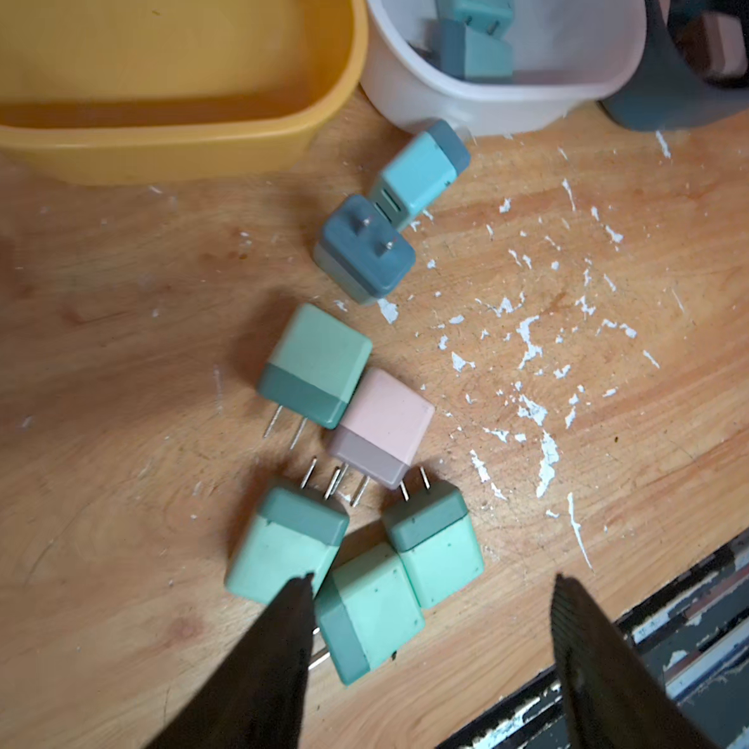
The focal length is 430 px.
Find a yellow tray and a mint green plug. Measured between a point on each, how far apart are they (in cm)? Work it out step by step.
Yellow tray: at (114, 84), depth ≈ 19.5 cm
Mint green plug: at (431, 533), depth ≈ 21.4 cm
Offset in the image plane ≈ 24.7 cm
Depth offset = 21.4 - 19.5 = 1.9 cm
Straight-line distance = √(offset in the image plane² + depth offset²) = √(24.7² + 1.9²) = 24.8 cm
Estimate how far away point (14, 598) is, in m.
0.175
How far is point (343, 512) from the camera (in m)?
0.204
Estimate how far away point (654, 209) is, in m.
0.321
